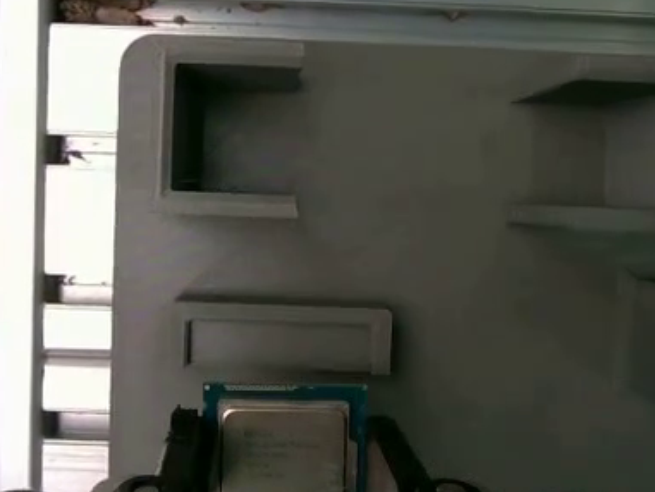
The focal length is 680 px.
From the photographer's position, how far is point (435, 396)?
19.7cm

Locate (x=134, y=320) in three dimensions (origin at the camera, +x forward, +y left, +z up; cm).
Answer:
(18.5, 5.3, -2.1)

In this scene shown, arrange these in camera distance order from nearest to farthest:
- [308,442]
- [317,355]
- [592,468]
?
[308,442] < [317,355] < [592,468]

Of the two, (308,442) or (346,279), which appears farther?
(346,279)

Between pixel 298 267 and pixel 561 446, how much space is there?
0.299ft

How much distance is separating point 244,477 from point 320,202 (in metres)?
0.074

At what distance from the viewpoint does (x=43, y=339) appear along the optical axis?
0.191 m

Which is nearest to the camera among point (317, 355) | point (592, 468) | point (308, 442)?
point (308, 442)

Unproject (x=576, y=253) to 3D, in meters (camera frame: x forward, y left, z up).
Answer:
(0.198, -0.069, -0.002)

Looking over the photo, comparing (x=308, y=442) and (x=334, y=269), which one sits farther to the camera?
(x=334, y=269)

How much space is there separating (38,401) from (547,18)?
0.605ft

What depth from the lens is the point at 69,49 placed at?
0.184 m

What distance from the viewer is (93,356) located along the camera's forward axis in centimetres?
19.2

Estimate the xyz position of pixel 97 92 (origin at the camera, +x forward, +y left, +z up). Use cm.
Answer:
(18.6, 6.5, 4.4)

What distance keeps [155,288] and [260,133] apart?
51mm

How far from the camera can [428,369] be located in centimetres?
19.6

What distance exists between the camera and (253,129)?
7.30 inches

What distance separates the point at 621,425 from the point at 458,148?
0.092 metres

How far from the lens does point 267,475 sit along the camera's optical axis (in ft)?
0.514

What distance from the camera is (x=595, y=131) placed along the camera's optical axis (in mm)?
195

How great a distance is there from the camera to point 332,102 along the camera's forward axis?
18.7cm

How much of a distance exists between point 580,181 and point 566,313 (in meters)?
0.037
